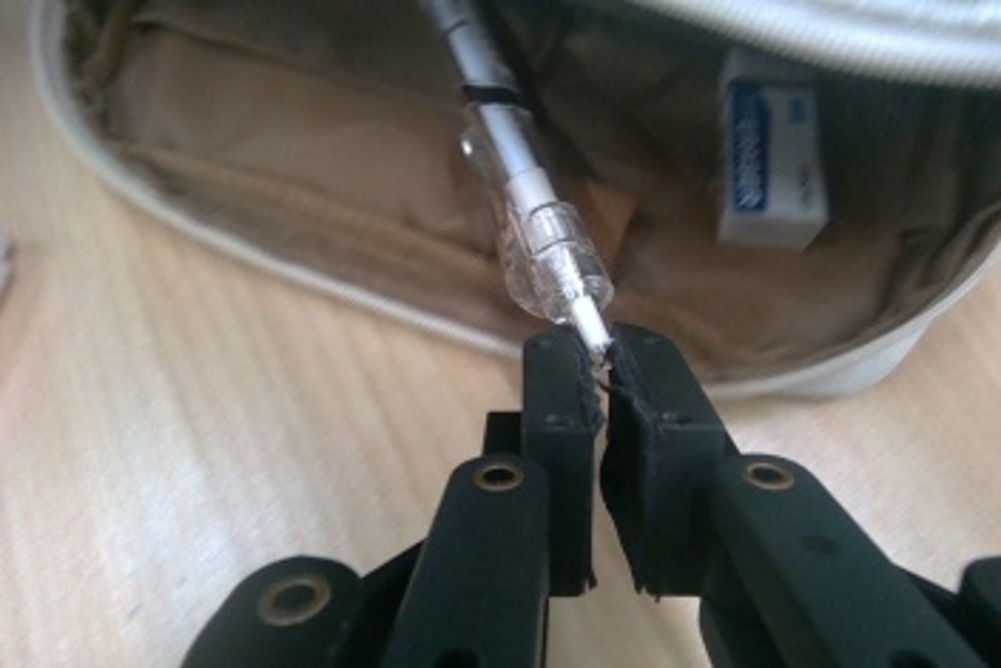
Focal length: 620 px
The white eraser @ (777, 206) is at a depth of 11.4 cm.
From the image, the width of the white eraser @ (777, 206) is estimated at 1.7 cm.
